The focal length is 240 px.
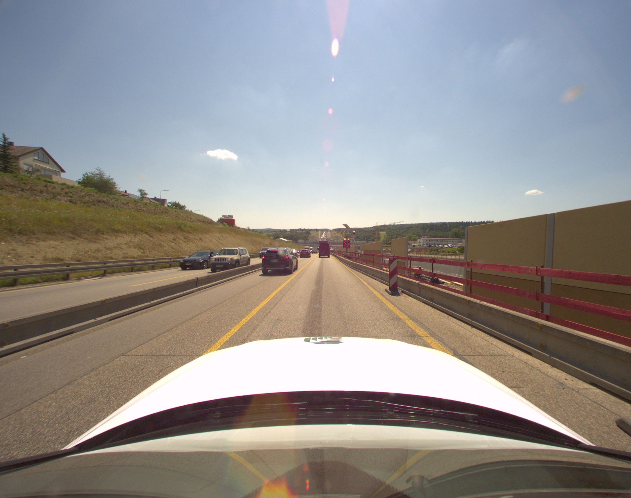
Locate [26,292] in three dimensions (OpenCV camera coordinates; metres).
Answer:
(-11.10, 1.67, 8.94)

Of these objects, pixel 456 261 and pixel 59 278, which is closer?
pixel 456 261

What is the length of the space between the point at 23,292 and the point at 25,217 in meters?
13.1

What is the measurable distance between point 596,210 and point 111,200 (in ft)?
185

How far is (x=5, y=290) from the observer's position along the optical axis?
9.06 metres

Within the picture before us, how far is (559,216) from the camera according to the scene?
26.8 feet

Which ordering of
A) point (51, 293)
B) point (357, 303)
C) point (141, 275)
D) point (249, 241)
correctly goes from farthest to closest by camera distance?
point (249, 241) > point (141, 275) > point (51, 293) > point (357, 303)

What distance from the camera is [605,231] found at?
22.2 feet

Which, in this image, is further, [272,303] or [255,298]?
[255,298]

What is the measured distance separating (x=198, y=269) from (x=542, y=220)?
68.1ft

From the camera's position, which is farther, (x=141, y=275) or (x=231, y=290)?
(x=141, y=275)

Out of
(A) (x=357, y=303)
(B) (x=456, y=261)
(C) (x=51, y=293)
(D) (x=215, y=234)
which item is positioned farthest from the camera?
(D) (x=215, y=234)

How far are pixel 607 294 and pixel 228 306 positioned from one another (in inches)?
420

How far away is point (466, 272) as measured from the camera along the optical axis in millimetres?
13459

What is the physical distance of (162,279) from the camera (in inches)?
501

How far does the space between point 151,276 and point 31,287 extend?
4.56 meters

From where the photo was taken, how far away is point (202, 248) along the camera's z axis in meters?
36.4

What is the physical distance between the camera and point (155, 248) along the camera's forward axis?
1024 inches

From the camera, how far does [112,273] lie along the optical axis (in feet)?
48.2

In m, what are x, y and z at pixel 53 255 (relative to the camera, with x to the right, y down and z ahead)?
(-17.39, 0.53, 15.38)

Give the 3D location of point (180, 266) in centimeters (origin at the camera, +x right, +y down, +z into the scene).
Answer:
(-1262, 165, 2132)

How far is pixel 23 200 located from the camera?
27.0 meters

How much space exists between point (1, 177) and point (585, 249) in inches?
2007
